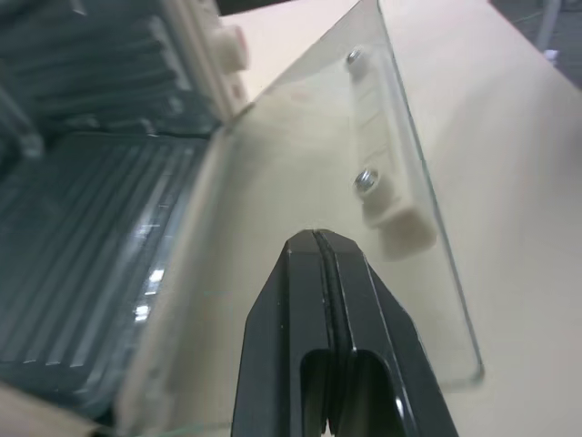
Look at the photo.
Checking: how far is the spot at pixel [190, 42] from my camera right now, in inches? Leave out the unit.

10.0

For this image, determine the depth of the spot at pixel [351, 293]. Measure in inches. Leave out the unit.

2.6

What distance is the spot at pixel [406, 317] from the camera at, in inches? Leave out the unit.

2.5

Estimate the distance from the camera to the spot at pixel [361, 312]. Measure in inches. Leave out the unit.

2.5

